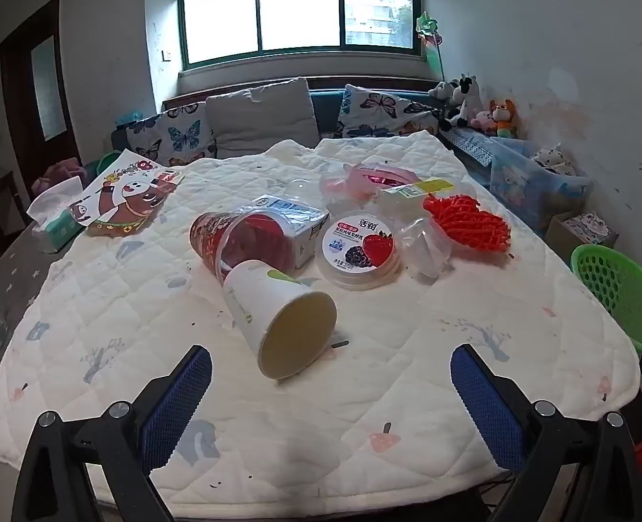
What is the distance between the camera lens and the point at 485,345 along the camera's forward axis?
22.9cm

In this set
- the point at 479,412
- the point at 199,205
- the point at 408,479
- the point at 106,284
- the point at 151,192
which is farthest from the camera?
the point at 151,192

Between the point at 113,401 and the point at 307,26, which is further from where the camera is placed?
the point at 307,26

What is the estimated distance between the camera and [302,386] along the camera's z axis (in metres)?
0.216

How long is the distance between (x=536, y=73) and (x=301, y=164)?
1338 millimetres

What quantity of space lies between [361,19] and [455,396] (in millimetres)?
2771

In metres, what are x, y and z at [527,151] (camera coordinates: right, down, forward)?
(0.974, -0.525, 1.084)

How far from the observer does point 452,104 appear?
1514mm

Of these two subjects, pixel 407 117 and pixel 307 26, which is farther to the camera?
pixel 307 26

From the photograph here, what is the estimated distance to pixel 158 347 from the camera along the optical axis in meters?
0.246

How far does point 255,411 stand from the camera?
0.198 m

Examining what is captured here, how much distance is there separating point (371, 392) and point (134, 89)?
7.212 feet

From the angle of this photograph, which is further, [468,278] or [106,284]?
[106,284]

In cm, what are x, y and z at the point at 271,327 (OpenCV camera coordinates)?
(-3.2, 4.3, 18.7)

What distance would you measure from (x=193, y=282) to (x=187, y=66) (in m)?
2.602

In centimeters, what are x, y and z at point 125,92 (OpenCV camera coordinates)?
(-133.9, -115.1, 144.6)

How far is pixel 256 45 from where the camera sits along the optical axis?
78.32 inches

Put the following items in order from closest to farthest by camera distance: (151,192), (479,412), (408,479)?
(479,412)
(408,479)
(151,192)

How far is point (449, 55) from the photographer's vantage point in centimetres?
159.9

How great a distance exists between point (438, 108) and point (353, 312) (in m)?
1.799

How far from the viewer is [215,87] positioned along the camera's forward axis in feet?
6.597

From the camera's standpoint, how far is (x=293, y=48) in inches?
80.07

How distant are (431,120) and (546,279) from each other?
5.131 feet
